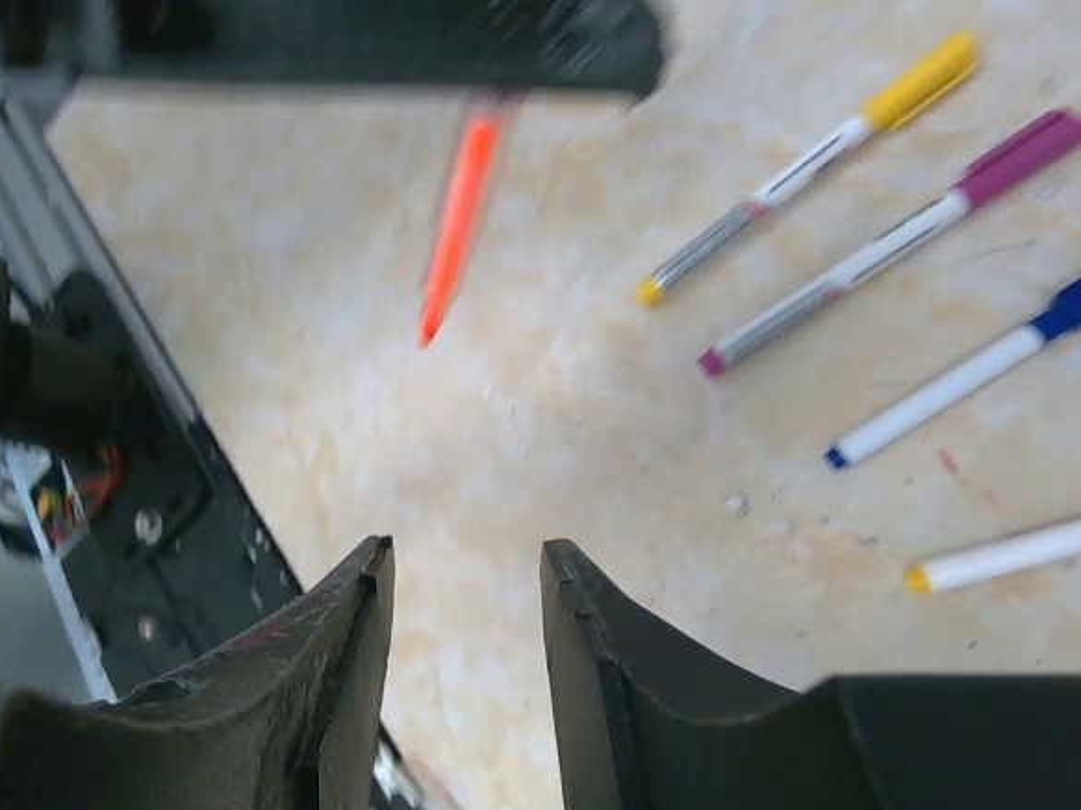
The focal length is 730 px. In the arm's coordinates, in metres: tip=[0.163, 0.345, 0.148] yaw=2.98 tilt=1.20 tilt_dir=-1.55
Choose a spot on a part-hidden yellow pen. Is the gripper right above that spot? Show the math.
Part-hidden yellow pen: at (946, 65)
Spot straight below the gripper: (628, 601)
Gap right in the picture: about 0.126 m
Gap up in the picture: about 0.177 m
Picture right, in the arm's axes = (cos(yaw), sin(yaw)) = (cos(2.98), sin(2.98)) = (-0.987, 0.161)
Picture up, in the arm's axes = (-sin(yaw), cos(yaw)) = (-0.161, -0.987)
Move = gap right * picture right + gap up * picture up = 0.126 * (-0.987, 0.161) + 0.177 * (-0.161, -0.987) = (-0.153, -0.154) m
Target = tip + move = (0.163, 0.345) + (-0.153, -0.154) = (0.010, 0.191) m
Distance to move = sqrt((-0.153)^2 + (-0.154)^2) = 0.217 m
Lined up (within 0.02 m)? 0.217 >= 0.02, so no
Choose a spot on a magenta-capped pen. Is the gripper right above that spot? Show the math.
Magenta-capped pen: at (1050, 138)
Spot straight below the gripper: (628, 601)
Gap right in the picture: about 0.150 m
Gap up in the picture: about 0.139 m
Picture right, in the arm's axes = (cos(yaw), sin(yaw)) = (cos(2.98), sin(2.98)) = (-0.987, 0.161)
Picture up, in the arm's axes = (-sin(yaw), cos(yaw)) = (-0.161, -0.987)
Move = gap right * picture right + gap up * picture up = 0.150 * (-0.987, 0.161) + 0.139 * (-0.161, -0.987) = (-0.170, -0.113) m
Target = tip + move = (0.163, 0.345) + (-0.170, -0.113) = (-0.007, 0.232) m
Distance to move = sqrt((-0.170)^2 + (-0.113)^2) = 0.204 m
Lined up (within 0.02 m)? 0.204 >= 0.02, so no
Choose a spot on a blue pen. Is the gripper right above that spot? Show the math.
Blue pen: at (1057, 319)
Spot straight below the gripper: (628, 601)
Gap right in the picture: about 0.141 m
Gap up in the picture: about 0.079 m
Picture right, in the arm's axes = (cos(yaw), sin(yaw)) = (cos(2.98), sin(2.98)) = (-0.987, 0.161)
Picture up, in the arm's axes = (-sin(yaw), cos(yaw)) = (-0.161, -0.987)
Move = gap right * picture right + gap up * picture up = 0.141 * (-0.987, 0.161) + 0.079 * (-0.161, -0.987) = (-0.152, -0.055) m
Target = tip + move = (0.163, 0.345) + (-0.152, -0.055) = (0.011, 0.290) m
Distance to move = sqrt((-0.152)^2 + (-0.055)^2) = 0.162 m
Lined up (within 0.02 m)? 0.162 >= 0.02, so no
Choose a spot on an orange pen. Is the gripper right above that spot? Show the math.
Orange pen: at (477, 149)
Spot straight below the gripper: (628, 601)
Gap right in the picture: about 0.019 m, ignoring height (the point only appears left of the landing spot because of the viewpoint)
Gap up in the picture: about 0.063 m
Picture right, in the arm's axes = (cos(yaw), sin(yaw)) = (cos(2.98), sin(2.98)) = (-0.987, 0.161)
Picture up, in the arm's axes = (-sin(yaw), cos(yaw)) = (-0.161, -0.987)
Move = gap right * picture right + gap up * picture up = 0.019 * (-0.987, 0.161) + 0.063 * (-0.161, -0.987) = (-0.029, -0.059) m
Target = tip + move = (0.163, 0.345) + (-0.029, -0.059) = (0.134, 0.286) m
Distance to move = sqrt((-0.029)^2 + (-0.059)^2) = 0.066 m
Lined up (within 0.02 m)? 0.066 >= 0.02, so no
